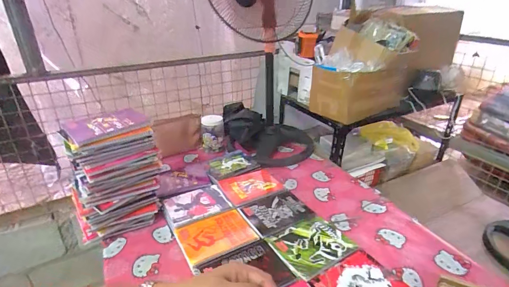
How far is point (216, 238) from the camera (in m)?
0.886
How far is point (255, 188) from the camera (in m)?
1.110
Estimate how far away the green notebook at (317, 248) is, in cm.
85.1
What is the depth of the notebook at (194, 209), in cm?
100.9
